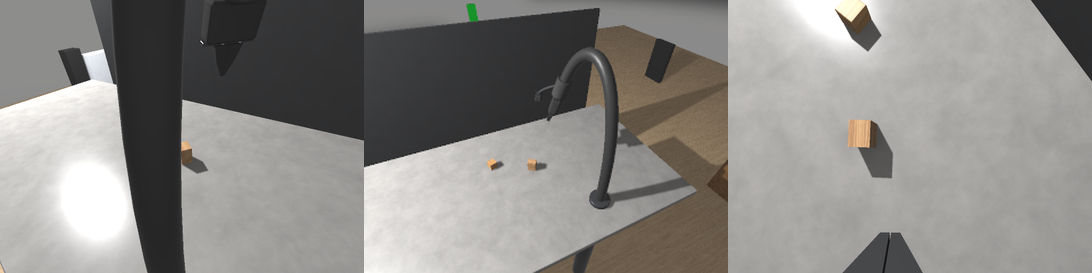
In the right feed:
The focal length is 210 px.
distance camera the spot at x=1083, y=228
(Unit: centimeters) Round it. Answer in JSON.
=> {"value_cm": 33}
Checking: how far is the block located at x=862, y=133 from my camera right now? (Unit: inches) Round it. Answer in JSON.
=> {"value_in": 12}
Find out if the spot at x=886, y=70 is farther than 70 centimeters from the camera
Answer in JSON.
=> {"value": false}
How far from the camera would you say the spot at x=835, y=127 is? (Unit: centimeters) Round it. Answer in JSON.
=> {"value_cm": 36}
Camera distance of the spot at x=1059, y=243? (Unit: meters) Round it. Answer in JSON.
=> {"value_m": 0.33}
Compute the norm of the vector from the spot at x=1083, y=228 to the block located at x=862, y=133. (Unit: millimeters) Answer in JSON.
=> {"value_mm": 366}
